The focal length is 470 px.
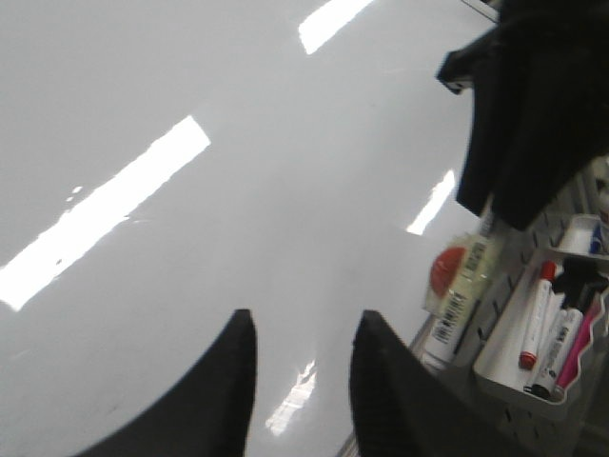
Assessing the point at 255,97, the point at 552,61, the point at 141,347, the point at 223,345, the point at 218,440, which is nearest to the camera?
the point at 218,440

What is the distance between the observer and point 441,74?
287 millimetres

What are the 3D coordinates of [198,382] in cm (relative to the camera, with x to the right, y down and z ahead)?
(-1.8, 2.9, 7.9)

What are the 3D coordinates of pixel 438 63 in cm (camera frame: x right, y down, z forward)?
(14.1, -15.5, 50.1)

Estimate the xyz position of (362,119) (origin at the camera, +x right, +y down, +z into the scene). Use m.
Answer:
(0.053, -0.084, 0.436)

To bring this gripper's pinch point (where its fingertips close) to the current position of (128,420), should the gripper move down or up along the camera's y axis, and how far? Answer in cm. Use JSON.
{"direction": "down", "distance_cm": 8.9}

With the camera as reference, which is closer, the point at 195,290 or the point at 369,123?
the point at 195,290

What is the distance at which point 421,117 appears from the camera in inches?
17.99

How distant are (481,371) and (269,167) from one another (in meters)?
0.296

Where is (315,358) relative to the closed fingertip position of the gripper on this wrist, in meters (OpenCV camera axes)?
(0.007, 0.068, 0.202)

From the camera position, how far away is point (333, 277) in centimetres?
35.0

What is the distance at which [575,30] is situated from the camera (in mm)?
197

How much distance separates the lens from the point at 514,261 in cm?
53.5

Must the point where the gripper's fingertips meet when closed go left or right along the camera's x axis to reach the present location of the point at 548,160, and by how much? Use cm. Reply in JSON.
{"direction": "right", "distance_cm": 10.6}

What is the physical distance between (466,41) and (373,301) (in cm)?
34.2

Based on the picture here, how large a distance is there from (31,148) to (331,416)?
28.1cm

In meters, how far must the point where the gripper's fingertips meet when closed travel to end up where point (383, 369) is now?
0.035

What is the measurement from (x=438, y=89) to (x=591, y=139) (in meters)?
0.291

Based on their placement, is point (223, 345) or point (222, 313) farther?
point (222, 313)

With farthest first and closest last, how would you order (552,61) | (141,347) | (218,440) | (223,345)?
(141,347) → (552,61) → (223,345) → (218,440)

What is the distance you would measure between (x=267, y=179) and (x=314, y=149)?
0.180 ft

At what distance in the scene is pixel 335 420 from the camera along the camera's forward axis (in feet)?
0.992

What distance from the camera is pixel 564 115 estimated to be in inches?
7.83

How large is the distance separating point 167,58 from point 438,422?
40.7 cm

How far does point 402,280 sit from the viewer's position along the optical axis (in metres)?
0.363

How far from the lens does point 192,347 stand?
0.993 feet

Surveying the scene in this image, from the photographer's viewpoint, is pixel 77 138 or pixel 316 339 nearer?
pixel 316 339
